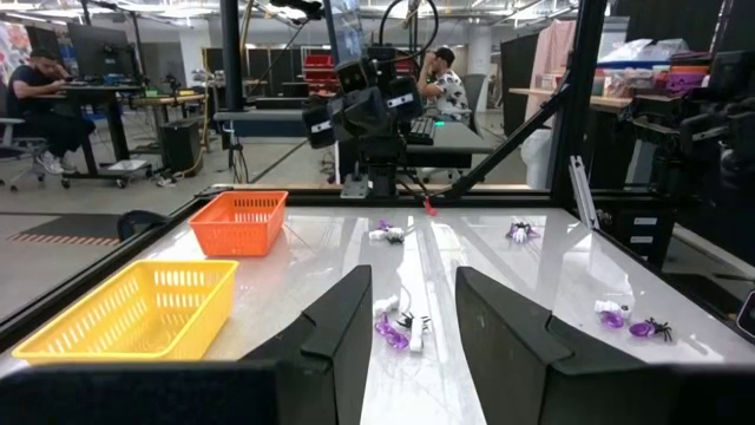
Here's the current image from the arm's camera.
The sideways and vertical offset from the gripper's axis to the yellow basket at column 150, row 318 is 253 millimeters to the left and 181 millimeters down.
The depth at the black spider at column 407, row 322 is 387 millimeters.
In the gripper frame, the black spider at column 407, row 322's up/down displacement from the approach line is 178 millimeters down.
